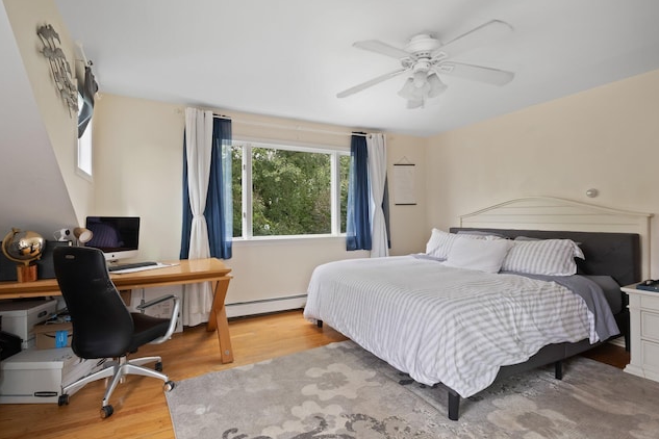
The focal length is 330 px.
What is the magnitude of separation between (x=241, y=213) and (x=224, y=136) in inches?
34.7

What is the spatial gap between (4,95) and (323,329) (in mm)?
2897

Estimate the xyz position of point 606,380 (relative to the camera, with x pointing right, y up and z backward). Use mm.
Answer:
(1903, -1105, -2299)

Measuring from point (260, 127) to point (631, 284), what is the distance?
383 cm

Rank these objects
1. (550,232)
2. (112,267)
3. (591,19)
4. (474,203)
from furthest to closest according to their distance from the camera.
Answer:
(474,203) → (550,232) → (112,267) → (591,19)

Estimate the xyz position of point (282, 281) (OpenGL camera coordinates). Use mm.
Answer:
(-565, -745, -4025)

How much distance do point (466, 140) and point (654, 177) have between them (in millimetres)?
1945

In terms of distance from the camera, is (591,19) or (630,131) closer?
(591,19)

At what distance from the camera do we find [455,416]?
6.09ft

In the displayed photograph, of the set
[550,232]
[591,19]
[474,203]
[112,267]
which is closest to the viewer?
[591,19]

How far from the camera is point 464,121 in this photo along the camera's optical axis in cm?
412

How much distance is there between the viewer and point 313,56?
2.44m

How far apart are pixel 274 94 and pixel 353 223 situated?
1.94m

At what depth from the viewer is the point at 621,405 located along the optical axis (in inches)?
78.8

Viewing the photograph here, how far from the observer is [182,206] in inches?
137

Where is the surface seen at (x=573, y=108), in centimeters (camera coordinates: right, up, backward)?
(236, 108, -324)

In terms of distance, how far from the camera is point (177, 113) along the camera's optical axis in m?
3.49

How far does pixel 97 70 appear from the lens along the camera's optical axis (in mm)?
2649

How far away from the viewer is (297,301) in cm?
409

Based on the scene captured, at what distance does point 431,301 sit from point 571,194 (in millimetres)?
2277

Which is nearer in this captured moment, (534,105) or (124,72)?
(124,72)

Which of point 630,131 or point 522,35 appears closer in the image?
point 522,35

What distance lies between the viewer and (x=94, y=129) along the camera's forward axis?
10.3 ft
